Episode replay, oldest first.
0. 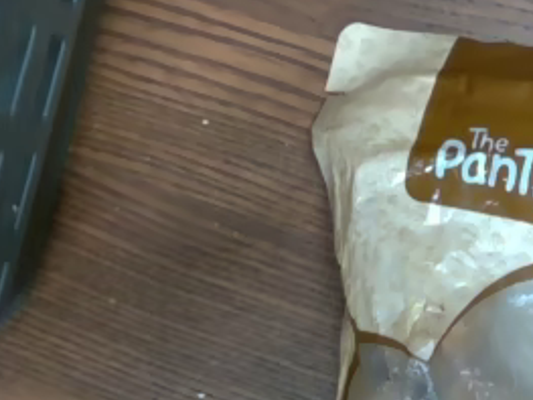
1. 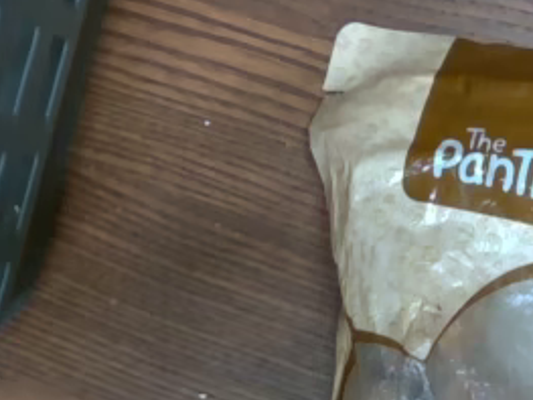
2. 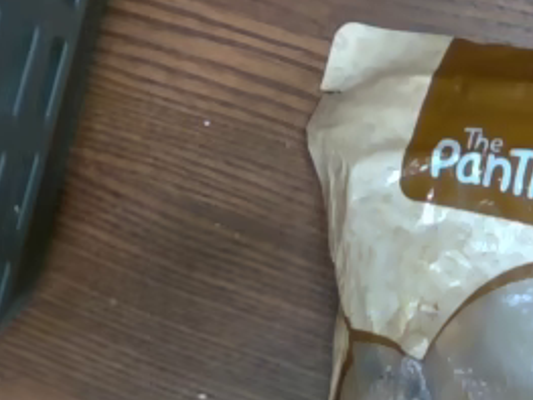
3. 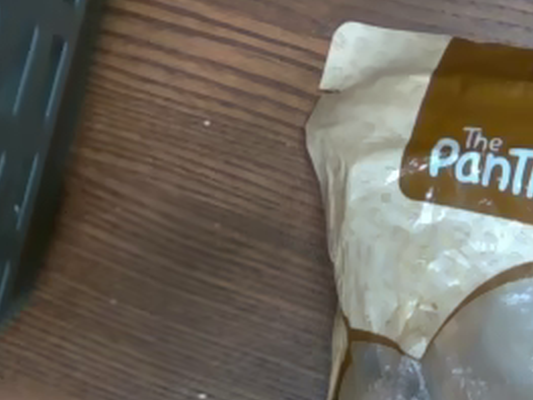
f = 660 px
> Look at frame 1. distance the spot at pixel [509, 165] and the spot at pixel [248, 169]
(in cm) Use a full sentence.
The distance separating the spot at pixel [509, 165] and the spot at pixel [248, 169] is roughly 10.1 centimetres.
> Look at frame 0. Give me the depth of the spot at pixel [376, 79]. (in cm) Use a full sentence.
From the look of it, the spot at pixel [376, 79] is 23.2 centimetres from the camera.
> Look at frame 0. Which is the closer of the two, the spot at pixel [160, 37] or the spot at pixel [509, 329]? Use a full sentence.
Checking the spot at pixel [160, 37] against the spot at pixel [509, 329], the one with less depth is the spot at pixel [509, 329].
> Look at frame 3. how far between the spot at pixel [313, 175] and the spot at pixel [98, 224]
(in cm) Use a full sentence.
In the real scene, the spot at pixel [313, 175] and the spot at pixel [98, 224] are separated by 8.7 centimetres, point to point.
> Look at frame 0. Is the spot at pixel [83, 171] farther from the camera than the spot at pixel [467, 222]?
Yep
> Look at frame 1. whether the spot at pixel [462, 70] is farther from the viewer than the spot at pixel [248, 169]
Nope
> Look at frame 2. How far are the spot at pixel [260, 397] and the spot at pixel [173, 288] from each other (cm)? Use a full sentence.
The distance separating the spot at pixel [260, 397] and the spot at pixel [173, 288] is roughly 5.4 centimetres.
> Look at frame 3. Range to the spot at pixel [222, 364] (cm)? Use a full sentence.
The spot at pixel [222, 364] sits 25.9 centimetres from the camera.
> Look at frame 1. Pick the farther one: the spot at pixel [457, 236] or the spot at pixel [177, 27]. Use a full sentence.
Of the spot at pixel [457, 236] and the spot at pixel [177, 27], the more remote from the camera is the spot at pixel [177, 27].
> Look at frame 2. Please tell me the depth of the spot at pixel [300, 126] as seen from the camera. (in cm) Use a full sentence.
The spot at pixel [300, 126] is at a depth of 25.0 centimetres.
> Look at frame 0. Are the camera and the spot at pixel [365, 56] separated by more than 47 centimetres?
Nope
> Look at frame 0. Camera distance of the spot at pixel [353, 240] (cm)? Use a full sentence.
The spot at pixel [353, 240] has a depth from the camera of 21.1 centimetres.
